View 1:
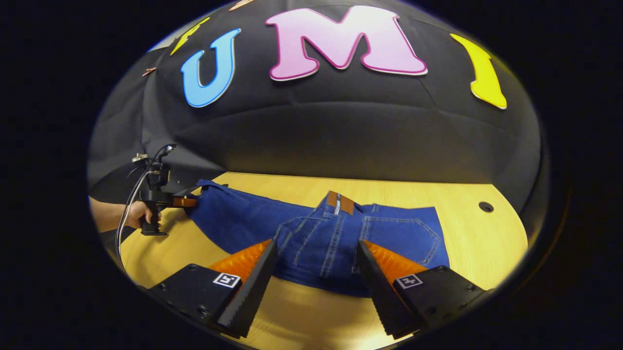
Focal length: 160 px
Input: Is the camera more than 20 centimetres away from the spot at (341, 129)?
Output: yes
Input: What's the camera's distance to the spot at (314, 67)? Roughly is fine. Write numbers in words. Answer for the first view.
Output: twenty-eight centimetres
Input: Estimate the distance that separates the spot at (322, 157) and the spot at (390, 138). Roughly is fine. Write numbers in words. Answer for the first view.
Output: twenty-one centimetres
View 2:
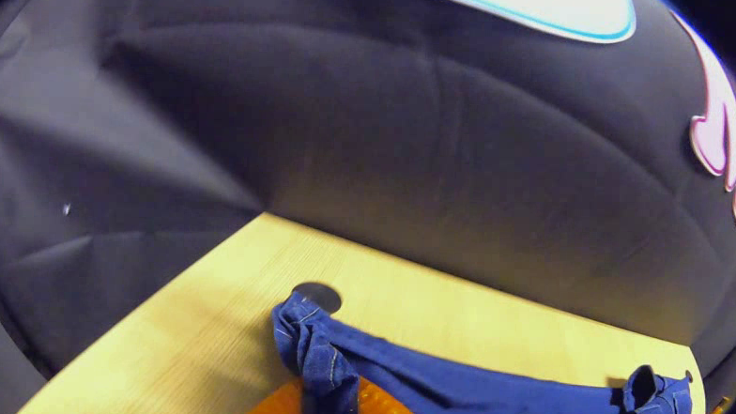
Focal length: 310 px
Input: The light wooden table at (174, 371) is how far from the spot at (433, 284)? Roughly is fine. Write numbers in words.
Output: twenty-eight centimetres
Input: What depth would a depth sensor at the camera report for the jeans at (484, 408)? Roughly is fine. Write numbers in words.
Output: seventeen centimetres
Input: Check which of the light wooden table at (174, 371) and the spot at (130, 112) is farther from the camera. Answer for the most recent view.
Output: the spot at (130, 112)
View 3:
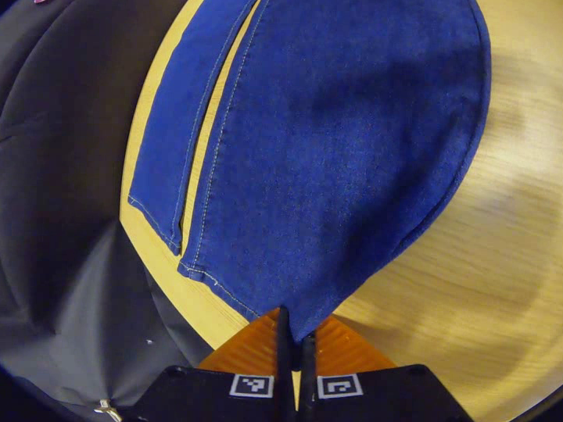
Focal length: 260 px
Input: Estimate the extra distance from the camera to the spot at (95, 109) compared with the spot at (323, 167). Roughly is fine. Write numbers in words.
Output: twenty-one centimetres
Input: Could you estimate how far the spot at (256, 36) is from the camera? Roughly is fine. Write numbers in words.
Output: fifteen centimetres
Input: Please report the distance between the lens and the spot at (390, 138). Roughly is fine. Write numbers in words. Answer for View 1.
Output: thirty-six centimetres
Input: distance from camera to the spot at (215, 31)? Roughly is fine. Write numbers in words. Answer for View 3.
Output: twenty-one centimetres
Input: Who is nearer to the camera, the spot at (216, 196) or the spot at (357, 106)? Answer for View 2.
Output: the spot at (357, 106)
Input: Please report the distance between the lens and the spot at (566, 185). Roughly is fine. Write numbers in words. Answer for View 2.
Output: twenty-three centimetres
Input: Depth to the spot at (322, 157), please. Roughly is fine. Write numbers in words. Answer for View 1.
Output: forty-seven centimetres
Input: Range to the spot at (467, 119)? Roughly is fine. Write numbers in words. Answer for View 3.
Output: eight centimetres
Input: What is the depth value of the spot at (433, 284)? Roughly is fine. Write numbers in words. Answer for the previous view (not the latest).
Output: thirty-two centimetres
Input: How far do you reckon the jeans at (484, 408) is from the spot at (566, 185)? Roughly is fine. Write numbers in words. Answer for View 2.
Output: twenty-two centimetres
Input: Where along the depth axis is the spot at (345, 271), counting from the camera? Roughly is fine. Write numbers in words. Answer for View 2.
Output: thirty-two centimetres
